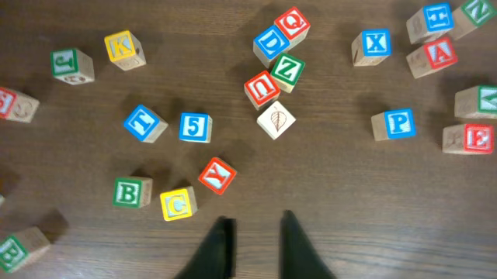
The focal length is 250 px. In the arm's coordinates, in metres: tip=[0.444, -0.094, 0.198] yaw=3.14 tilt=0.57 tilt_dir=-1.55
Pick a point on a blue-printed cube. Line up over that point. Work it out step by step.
Blue-printed cube: pixel (196, 126)
Where the gripper would land: (250, 187)
Error right in the picture ≈ -0.060 m
Error up in the picture ≈ 0.067 m
Picture right, in the arm's axes = (cos(yaw), sin(yaw)) = (cos(3.14), sin(3.14)) = (-1.000, 0.002)
Picture up, in the arm's axes = (-sin(yaw), cos(yaw)) = (-0.002, -1.000)
Move = error right * picture right + error up * picture up = -0.060 * (-1.000, 0.002) + 0.067 * (-0.002, -1.000) = (0.060, -0.067) m
Target = tip + move = (0.444, -0.094) + (0.060, -0.067) = (0.504, -0.161) m
Distance to move = sqrt(0.060^2 + (-0.067)^2) = 0.090 m
Lined up before moving (within 0.02 m)? 0.090 >= 0.02, so no
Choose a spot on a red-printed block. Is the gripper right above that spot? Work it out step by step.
Red-printed block: pixel (218, 174)
Where the gripper would land: (250, 187)
Error right in the picture ≈ -0.035 m
Error up in the picture ≈ 0.015 m
Picture right, in the arm's axes = (cos(yaw), sin(yaw)) = (cos(3.14), sin(3.14)) = (-1.000, 0.002)
Picture up, in the arm's axes = (-sin(yaw), cos(yaw)) = (-0.002, -1.000)
Move = error right * picture right + error up * picture up = -0.035 * (-1.000, 0.002) + 0.015 * (-0.002, -1.000) = (0.035, -0.015) m
Target = tip + move = (0.444, -0.094) + (0.035, -0.015) = (0.479, -0.109) m
Distance to move = sqrt(0.035^2 + (-0.015)^2) = 0.038 m
Lined up (within 0.02 m)? 0.038 >= 0.02, so no
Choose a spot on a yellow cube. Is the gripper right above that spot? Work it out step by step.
Yellow cube: pixel (178, 201)
Where the gripper would land: (250, 187)
Error right in the picture ≈ -0.077 m
Error up in the picture ≈ -0.014 m
Picture right, in the arm's axes = (cos(yaw), sin(yaw)) = (cos(3.14), sin(3.14)) = (-1.000, 0.002)
Picture up, in the arm's axes = (-sin(yaw), cos(yaw)) = (-0.002, -1.000)
Move = error right * picture right + error up * picture up = -0.077 * (-1.000, 0.002) + (-0.014) * (-0.002, -1.000) = (0.077, 0.014) m
Target = tip + move = (0.444, -0.094) + (0.077, 0.014) = (0.521, -0.080) m
Distance to move = sqrt(0.077^2 + 0.014^2) = 0.078 m
Lined up (within 0.02 m)? 0.078 >= 0.02, so no
